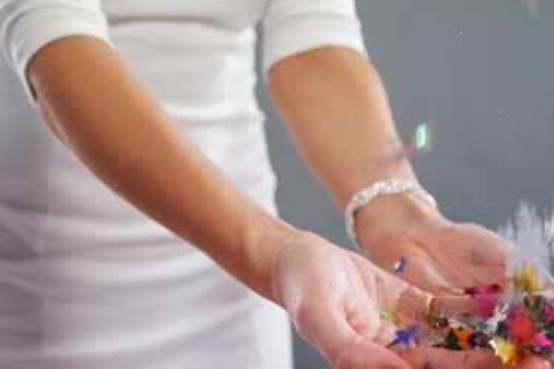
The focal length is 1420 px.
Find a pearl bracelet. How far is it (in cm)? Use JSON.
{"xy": [379, 191], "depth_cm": 91.2}
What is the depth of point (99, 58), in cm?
77.8
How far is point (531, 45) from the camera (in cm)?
123.1
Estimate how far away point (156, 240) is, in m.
0.923
